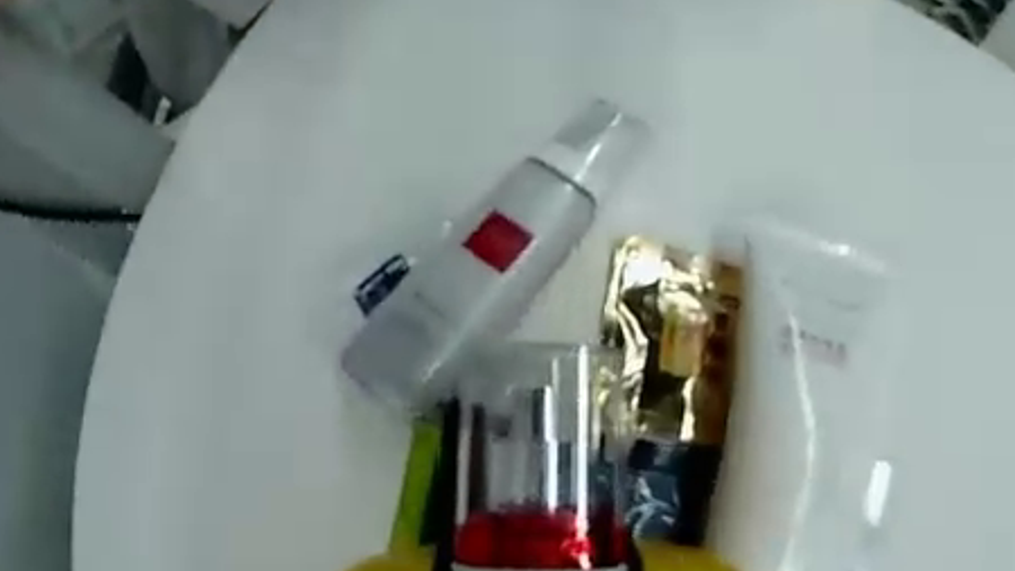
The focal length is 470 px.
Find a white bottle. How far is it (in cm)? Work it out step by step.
Location: (472, 287)
Opposite edges: (461, 217), (539, 288)
Span in pixels = √((539 - 461)² + (288 - 217)²) = 105 px
True span ≈ 2.9 cm
Distance = focal length × true span / span in pixels = 470 × 2.9 / 105 = 13.0 cm
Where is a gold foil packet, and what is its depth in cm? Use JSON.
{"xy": [673, 303], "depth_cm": 15.0}
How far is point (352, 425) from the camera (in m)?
0.14
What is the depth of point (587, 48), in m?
0.20
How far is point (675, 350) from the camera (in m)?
0.14
